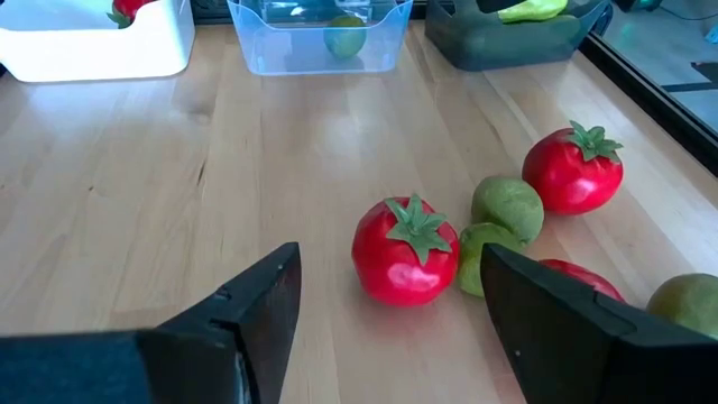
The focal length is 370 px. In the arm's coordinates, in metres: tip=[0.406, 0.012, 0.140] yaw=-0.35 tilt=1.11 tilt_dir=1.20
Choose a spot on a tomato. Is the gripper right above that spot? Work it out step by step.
Tomato: pixel (405, 246)
Where the gripper would land: (369, 401)
Offset right in the picture ≈ 0.019 m
Offset up in the picture ≈ 0.064 m
Picture right, in the arm's axes = (cos(yaw), sin(yaw)) = (cos(-0.35), sin(-0.35)) = (0.939, -0.343)
Picture up, in the arm's axes = (-sin(yaw), cos(yaw)) = (0.343, 0.939)
Move = offset right * picture right + offset up * picture up = 0.019 * (0.939, -0.343) + 0.064 * (0.343, 0.939) = (0.040, 0.054) m
Target = tip + move = (0.406, 0.012) + (0.040, 0.054) = (0.446, 0.066) m
Distance to move = sqrt(0.040^2 + 0.054^2) = 0.067 m
Lined up (within 0.02 m)? 0.067 >= 0.02, so no
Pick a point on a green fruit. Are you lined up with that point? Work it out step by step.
Green fruit: pixel (507, 205)
Where the gripper would land: (369, 401)
Offset right in the picture ≈ 0.100 m
Offset up in the picture ≈ 0.120 m
Picture right, in the arm's axes = (cos(yaw), sin(yaw)) = (cos(-0.35), sin(-0.35)) = (0.939, -0.343)
Picture up, in the arm's axes = (-sin(yaw), cos(yaw)) = (0.343, 0.939)
Move = offset right * picture right + offset up * picture up = 0.100 * (0.939, -0.343) + 0.120 * (0.343, 0.939) = (0.135, 0.078) m
Target = tip + move = (0.406, 0.012) + (0.135, 0.078) = (0.541, 0.090) m
Distance to move = sqrt(0.135^2 + 0.078^2) = 0.156 m
Lined up (within 0.02 m)? 0.156 >= 0.02, so no
